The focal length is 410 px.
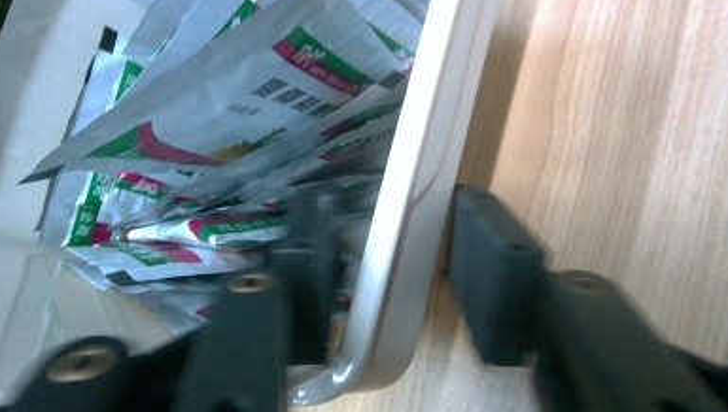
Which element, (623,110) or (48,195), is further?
(48,195)

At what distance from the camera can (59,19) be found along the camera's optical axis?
0.150 meters

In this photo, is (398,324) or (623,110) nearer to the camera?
(398,324)

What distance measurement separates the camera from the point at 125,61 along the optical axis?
16.0cm

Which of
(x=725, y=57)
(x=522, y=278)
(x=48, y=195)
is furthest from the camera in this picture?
(x=48, y=195)

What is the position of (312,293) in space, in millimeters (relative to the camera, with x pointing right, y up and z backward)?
(-9, -16, -74)

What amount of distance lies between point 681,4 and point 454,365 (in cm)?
11.4

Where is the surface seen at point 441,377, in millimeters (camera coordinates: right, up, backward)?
(24, -53, -126)

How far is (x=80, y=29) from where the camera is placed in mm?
155

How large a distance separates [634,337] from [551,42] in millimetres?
101

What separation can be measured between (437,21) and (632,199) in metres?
0.068

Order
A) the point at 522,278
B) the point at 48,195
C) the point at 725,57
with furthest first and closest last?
the point at 48,195, the point at 725,57, the point at 522,278

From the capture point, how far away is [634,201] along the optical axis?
10.3 centimetres

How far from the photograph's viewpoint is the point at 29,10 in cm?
14.3

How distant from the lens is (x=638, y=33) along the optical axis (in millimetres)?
111

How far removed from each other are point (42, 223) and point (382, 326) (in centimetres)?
14.2

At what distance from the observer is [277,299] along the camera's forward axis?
0.068 m

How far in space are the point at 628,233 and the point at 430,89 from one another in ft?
0.216

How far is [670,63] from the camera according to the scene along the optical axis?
0.104 meters

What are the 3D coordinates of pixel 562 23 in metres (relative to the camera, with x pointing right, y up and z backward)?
(0.061, 0.056, -0.127)

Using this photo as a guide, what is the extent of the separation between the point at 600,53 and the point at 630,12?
0.013 metres

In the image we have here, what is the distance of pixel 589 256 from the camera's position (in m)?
0.106

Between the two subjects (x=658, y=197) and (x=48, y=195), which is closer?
(x=658, y=197)
